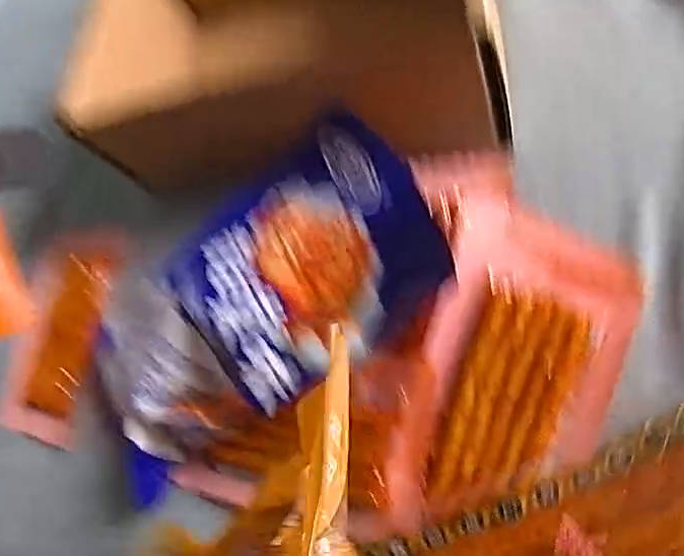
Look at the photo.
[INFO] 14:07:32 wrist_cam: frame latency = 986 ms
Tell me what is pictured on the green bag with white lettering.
The bag with white lettering is actually blue, and it has a reddish-orange picture on it.

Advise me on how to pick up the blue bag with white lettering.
Grip it gently by an edge or a fold of the packaging, so that the bag doesn't tear and its contents aren't crushed.

Which one is closer up, the point at (151, 38) or the point at (556, 176)?
the point at (556, 176)

Please compare the point at (508, 444) and the box at (298, 27) and say which is nearer to the camera.
the point at (508, 444)

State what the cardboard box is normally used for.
A cardboard box is normally used for storing, packing or shipping items.

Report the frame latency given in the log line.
The logged frame latency is 986 ms.

